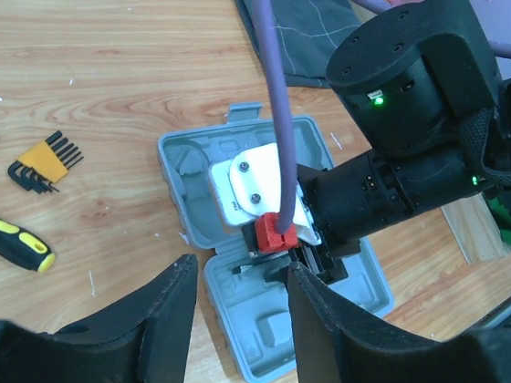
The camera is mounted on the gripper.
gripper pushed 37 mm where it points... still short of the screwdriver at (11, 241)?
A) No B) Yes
B)

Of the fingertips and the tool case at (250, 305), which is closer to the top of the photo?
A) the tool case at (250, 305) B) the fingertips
B)

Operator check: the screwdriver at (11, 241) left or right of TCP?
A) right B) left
B)

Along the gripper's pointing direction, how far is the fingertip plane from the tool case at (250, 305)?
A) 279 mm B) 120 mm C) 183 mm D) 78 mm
D)

